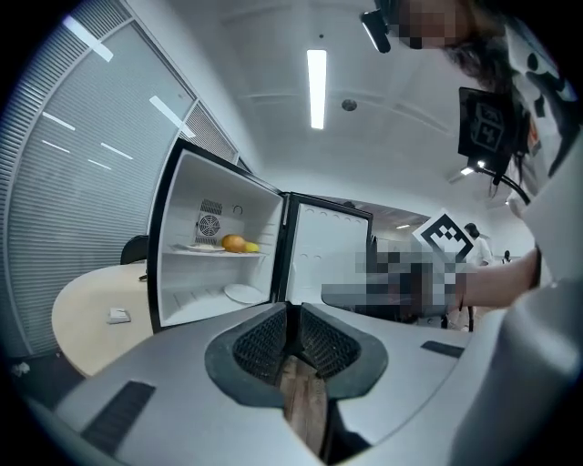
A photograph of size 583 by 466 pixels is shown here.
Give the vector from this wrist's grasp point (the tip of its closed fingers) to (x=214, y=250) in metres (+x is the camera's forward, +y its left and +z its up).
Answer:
(0.259, 0.237, 0.003)

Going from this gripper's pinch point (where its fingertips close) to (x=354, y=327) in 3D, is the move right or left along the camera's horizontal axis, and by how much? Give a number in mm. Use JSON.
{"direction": "right", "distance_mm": 27}

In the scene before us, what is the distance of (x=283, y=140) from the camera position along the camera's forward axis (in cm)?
294.1

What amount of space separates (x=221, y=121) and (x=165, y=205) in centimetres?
213.9

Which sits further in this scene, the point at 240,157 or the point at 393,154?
the point at 393,154

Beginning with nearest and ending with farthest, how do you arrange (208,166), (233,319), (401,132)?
(233,319)
(208,166)
(401,132)

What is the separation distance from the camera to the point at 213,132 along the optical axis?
1.441 metres

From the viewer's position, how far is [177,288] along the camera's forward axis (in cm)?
38.7

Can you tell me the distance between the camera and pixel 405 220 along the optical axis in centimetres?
321.5

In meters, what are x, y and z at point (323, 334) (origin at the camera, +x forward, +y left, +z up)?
(0.075, -0.020, -0.065)

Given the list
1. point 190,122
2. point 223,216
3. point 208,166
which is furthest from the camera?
point 190,122

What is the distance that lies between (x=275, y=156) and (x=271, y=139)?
0.494 meters

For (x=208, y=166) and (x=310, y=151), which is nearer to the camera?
(x=208, y=166)

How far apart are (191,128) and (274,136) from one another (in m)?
2.308

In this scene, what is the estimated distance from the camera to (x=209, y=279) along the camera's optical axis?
501mm

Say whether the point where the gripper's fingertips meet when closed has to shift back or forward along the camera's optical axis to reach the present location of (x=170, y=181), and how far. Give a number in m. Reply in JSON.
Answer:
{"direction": "forward", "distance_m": 0.117}

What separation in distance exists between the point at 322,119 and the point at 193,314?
250.7 centimetres

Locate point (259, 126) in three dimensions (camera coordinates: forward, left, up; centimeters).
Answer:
(246.8, 71.8, 228.9)

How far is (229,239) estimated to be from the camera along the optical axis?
0.442 metres

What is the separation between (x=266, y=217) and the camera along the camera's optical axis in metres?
0.559

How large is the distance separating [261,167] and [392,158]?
3.081m

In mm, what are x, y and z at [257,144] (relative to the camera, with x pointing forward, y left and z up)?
(2604, 760, 1925)

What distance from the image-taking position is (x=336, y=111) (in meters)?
2.017

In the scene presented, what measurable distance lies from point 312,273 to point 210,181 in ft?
1.615

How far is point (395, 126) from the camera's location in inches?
76.30

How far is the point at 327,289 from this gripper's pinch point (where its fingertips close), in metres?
0.051

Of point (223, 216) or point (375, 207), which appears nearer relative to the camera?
point (223, 216)
